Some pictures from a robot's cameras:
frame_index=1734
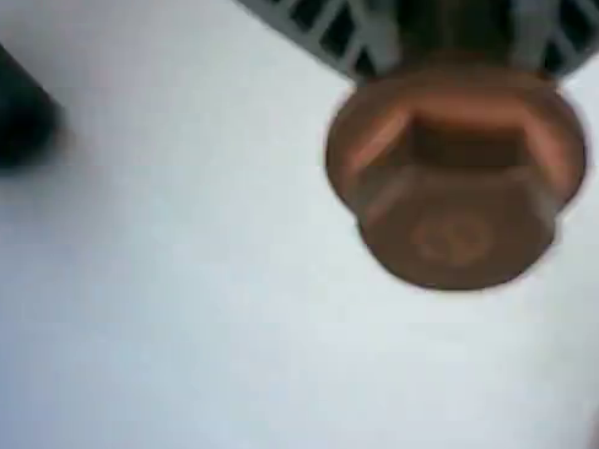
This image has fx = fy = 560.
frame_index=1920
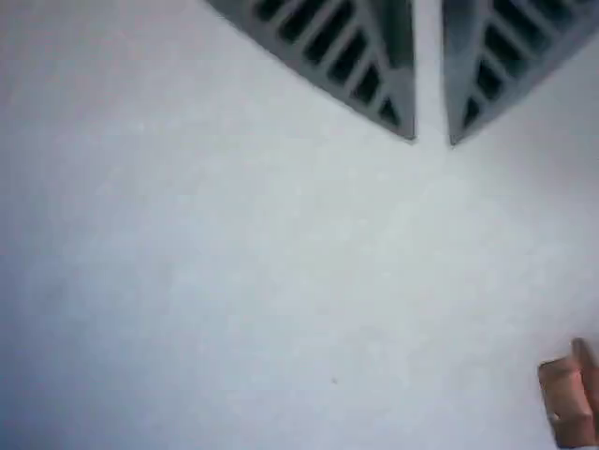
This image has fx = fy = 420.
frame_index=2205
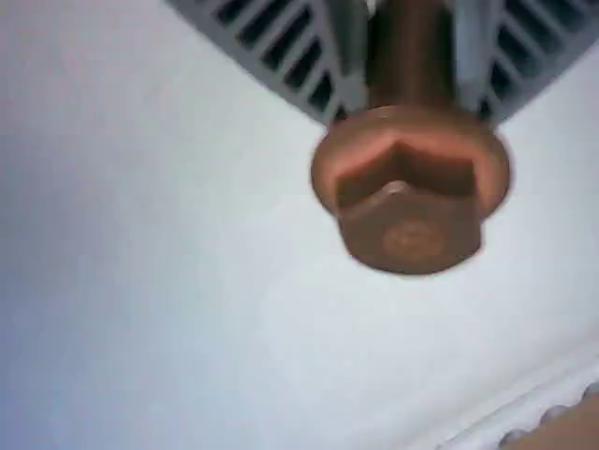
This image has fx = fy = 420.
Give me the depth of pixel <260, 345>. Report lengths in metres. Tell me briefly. Roughly 0.253 metres from the viewpoint.
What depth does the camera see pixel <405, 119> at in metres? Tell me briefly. Close to 0.067 metres.
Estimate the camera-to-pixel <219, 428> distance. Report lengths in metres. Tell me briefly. The depth is 0.249 metres.
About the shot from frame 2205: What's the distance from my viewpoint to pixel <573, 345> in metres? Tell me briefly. I'd say 0.237 metres.
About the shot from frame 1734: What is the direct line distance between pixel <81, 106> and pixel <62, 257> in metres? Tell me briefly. They're about 0.054 metres apart.
